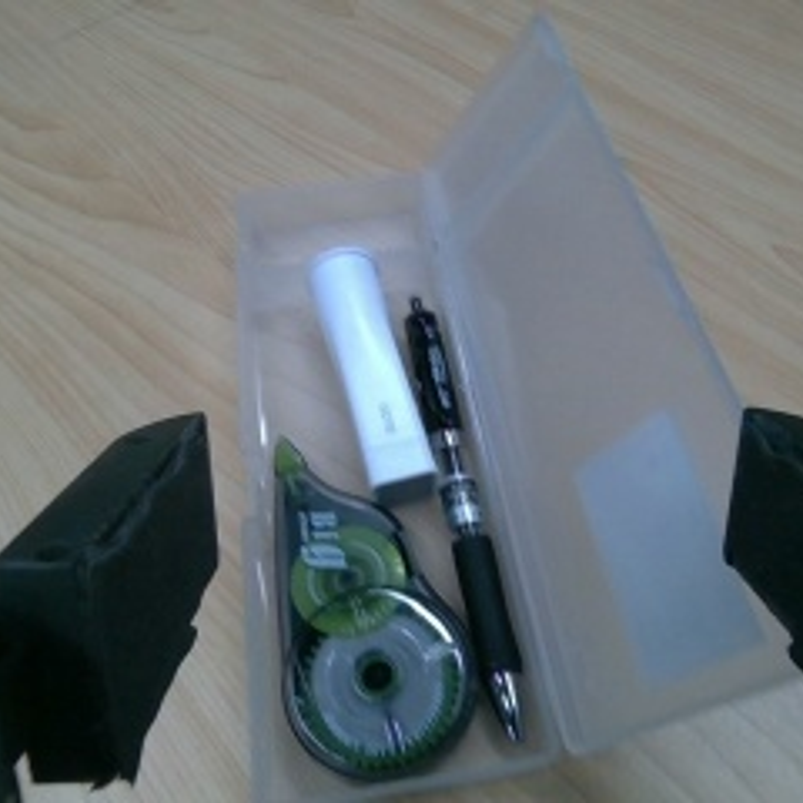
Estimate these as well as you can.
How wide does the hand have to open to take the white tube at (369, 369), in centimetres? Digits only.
1.9
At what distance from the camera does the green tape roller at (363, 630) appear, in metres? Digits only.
0.187
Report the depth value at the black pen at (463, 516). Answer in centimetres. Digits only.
20.7
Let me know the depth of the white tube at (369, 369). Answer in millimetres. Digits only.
227
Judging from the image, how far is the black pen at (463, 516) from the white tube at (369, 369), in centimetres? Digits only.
5.5
